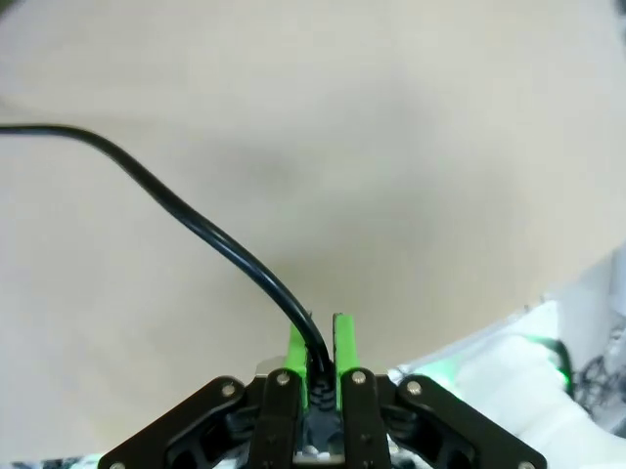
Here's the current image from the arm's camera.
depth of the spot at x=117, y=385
25.1 centimeters
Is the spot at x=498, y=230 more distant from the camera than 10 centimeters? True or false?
true
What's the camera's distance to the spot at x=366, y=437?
7.8 centimeters
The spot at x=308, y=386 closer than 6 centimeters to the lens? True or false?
false
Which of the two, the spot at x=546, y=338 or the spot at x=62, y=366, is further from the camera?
the spot at x=546, y=338
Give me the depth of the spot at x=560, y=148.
23.5 centimeters
